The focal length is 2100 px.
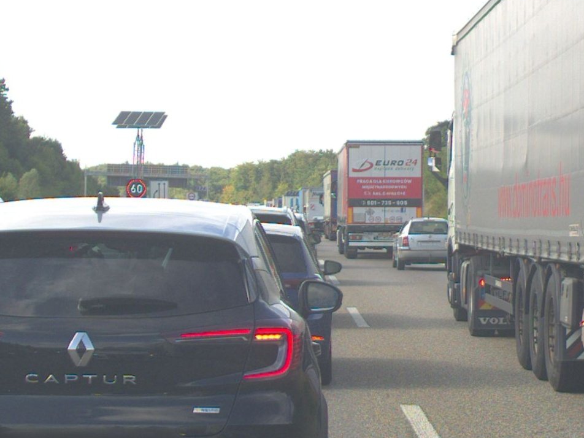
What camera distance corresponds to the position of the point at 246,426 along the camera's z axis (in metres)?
7.38

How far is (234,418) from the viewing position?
7.34 m

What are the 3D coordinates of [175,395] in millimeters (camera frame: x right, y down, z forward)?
(-406, 611, 7315)

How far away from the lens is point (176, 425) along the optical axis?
7.17 meters

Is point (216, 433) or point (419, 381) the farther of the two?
point (419, 381)

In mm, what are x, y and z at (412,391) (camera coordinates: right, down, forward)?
(1048, 1485, 18227)

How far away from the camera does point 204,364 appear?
290 inches

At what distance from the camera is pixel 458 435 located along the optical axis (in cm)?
1445

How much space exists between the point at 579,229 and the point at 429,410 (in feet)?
6.14

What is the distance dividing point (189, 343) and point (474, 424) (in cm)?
815

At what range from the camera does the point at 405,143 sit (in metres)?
69.7

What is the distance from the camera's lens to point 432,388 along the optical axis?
18412mm

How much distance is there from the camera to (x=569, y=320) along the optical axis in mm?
18127

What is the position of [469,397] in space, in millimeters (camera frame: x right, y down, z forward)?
(1491, 1485, 17616)

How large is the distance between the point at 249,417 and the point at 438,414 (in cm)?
870

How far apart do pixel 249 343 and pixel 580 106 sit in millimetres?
10058

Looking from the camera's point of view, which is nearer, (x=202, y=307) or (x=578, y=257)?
(x=202, y=307)

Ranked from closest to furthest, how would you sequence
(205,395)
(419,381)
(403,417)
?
(205,395), (403,417), (419,381)

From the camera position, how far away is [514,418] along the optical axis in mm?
15909

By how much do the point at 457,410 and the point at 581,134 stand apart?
7.96 ft

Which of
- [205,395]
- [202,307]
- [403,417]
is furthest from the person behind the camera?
[403,417]

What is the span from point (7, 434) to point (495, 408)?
380 inches

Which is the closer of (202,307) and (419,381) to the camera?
(202,307)
